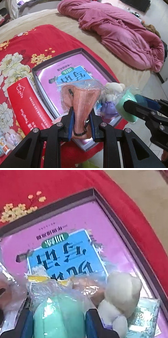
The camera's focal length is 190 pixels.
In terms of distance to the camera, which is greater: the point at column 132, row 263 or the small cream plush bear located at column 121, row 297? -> point at column 132, row 263
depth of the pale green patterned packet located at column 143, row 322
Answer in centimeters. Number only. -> 20.7
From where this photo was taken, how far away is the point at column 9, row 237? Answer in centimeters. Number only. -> 35.9
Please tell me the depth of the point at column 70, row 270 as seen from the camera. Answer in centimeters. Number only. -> 29.8
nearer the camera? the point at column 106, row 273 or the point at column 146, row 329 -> point at column 146, row 329
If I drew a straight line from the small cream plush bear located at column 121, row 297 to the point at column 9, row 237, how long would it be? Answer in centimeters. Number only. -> 26.4
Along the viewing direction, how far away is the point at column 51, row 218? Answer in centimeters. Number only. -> 36.6
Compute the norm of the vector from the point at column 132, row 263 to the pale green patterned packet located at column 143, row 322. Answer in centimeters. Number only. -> 10.0
